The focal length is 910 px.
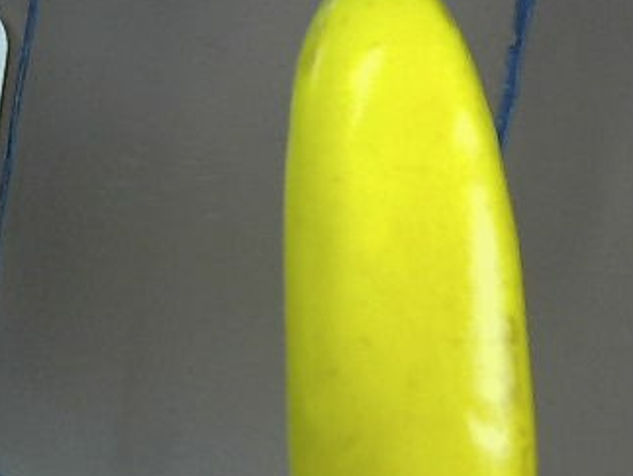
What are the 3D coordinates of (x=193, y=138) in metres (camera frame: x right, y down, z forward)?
(-0.079, -0.064, 0.578)

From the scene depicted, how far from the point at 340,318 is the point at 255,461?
43.9 centimetres

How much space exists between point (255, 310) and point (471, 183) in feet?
1.405

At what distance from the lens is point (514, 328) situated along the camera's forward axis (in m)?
0.123

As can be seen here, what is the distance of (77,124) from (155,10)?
0.346 feet

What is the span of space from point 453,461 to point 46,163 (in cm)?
59.6

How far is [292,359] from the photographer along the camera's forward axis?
0.426 feet

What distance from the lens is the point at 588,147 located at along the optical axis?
42.3 cm

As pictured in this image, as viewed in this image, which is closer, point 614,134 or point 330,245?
point 330,245

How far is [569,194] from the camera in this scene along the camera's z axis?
1.406 feet

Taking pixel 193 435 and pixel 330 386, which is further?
pixel 193 435

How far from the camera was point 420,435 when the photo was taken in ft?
0.387

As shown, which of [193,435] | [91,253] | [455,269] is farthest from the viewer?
[91,253]

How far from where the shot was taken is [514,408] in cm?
12.1

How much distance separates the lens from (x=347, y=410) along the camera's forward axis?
0.399 feet

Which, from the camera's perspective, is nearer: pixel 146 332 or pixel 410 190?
pixel 410 190

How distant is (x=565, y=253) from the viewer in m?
0.429

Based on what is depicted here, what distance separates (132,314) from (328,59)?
0.497 meters

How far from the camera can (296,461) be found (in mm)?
131

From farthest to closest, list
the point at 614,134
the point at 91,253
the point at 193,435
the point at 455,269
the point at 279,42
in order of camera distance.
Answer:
the point at 91,253 > the point at 193,435 > the point at 279,42 > the point at 614,134 > the point at 455,269

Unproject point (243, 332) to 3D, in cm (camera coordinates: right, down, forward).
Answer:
(-4.3, 5.6, 55.0)

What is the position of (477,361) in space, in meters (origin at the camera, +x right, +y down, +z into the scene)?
(0.021, 0.016, 0.119)

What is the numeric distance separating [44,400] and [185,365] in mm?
144
